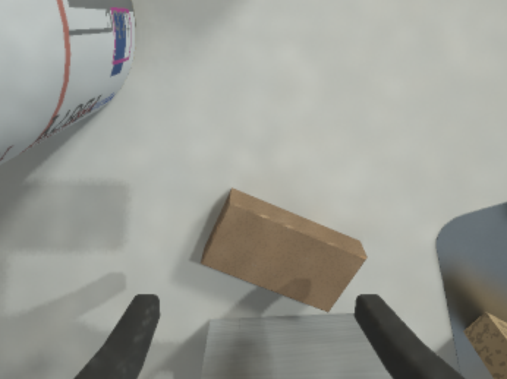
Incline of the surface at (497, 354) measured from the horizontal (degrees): 90 degrees
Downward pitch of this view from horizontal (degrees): 67 degrees
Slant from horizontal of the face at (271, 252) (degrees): 0 degrees
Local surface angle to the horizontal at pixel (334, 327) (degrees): 90 degrees
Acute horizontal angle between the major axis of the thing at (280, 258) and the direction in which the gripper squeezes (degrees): 22 degrees
